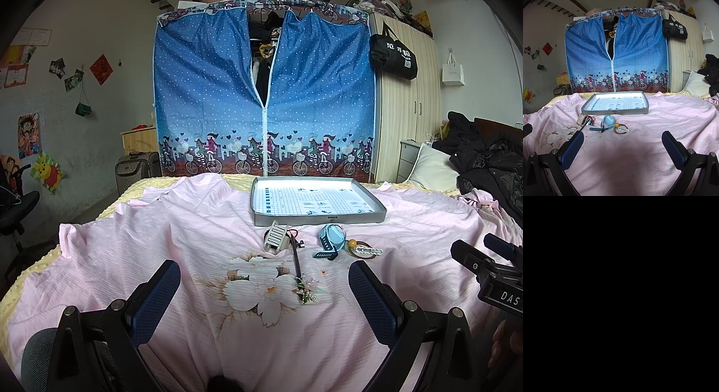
Would you say the bed at 669,120 lies more than 53 cm from where the camera is?
Answer:
no
I'd like the distance from the camera to point 620,71.
Answer:
120.6 cm
Find the depth of point 655,108.
Answer:
45.8 cm
Looking at this photo, what's the depth of point 690,100?
Answer:
46.4 cm
Roughly how far is the bed at 669,120 from point 655,108 in the actual scene?
Answer:
12.1 cm
